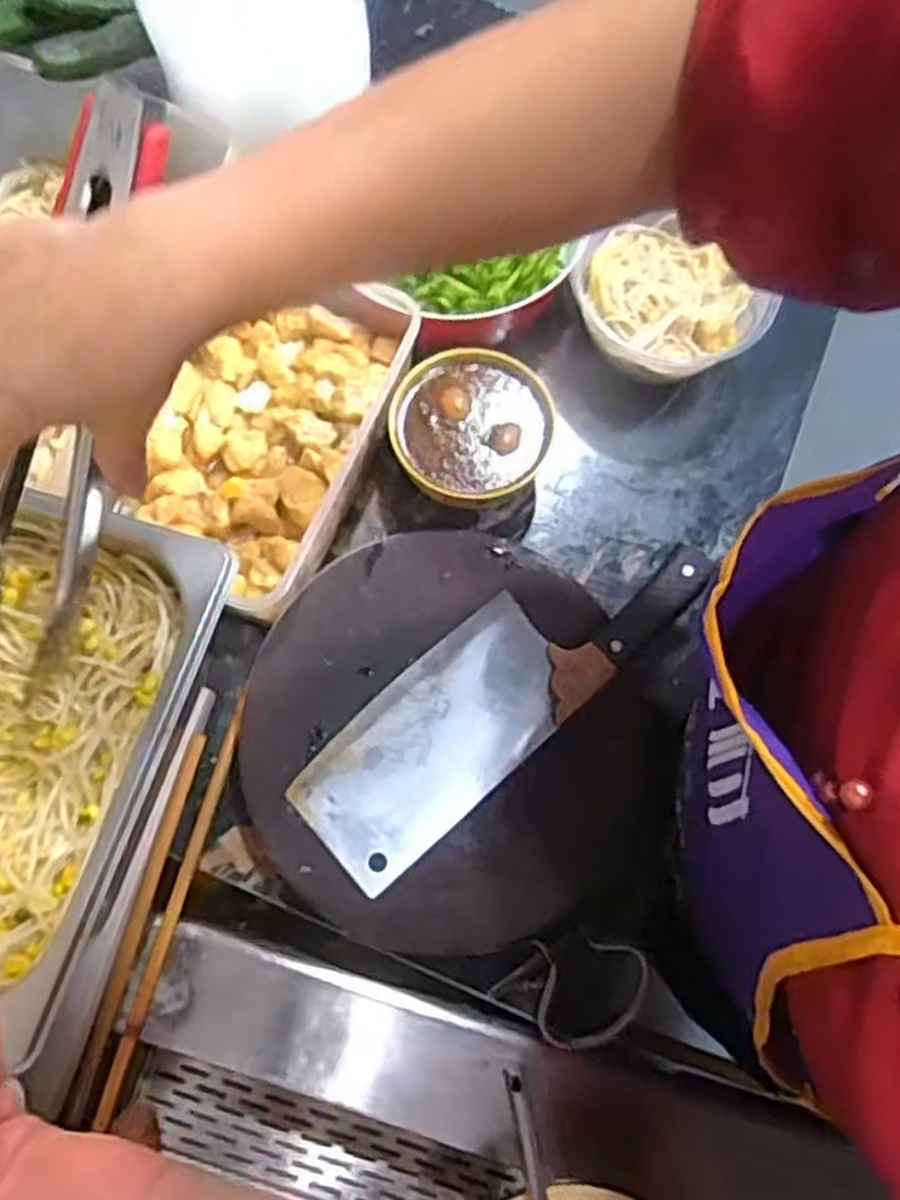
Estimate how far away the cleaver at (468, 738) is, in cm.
51.1
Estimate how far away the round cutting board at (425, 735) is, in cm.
52.1
